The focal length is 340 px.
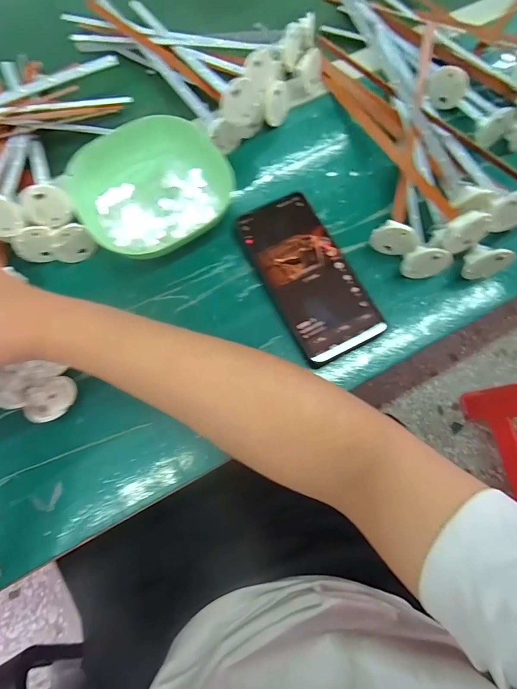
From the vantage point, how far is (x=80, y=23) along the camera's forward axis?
0.438 meters

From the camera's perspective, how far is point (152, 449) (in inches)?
11.11

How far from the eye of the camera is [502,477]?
3.136ft

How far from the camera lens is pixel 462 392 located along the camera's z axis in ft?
3.413

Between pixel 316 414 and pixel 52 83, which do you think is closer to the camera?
pixel 316 414

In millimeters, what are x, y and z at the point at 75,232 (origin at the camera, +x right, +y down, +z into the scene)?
(-163, -100, 306)

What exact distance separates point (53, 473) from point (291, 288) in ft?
0.825

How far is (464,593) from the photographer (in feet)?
0.558

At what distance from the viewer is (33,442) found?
0.289 metres

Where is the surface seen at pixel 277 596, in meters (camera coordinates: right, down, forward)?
(0.020, 0.264, 0.361)

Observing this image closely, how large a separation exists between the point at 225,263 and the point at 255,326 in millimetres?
72

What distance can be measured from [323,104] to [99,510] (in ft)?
1.533

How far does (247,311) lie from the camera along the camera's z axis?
0.316m

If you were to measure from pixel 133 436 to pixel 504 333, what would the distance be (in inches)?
47.83

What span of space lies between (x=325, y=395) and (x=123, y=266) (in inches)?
9.12

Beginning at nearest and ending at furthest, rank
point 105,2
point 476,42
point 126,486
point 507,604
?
point 507,604 → point 126,486 → point 476,42 → point 105,2

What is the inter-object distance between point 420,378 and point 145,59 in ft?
3.304

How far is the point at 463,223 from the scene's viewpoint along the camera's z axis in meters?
0.272

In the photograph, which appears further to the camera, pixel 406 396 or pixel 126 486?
pixel 406 396

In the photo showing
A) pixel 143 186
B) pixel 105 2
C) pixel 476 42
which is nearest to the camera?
pixel 143 186

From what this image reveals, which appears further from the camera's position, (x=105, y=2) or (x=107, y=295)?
(x=105, y=2)

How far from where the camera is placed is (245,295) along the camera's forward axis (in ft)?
1.048

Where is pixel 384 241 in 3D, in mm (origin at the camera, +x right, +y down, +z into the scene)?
(117, -95, 320)
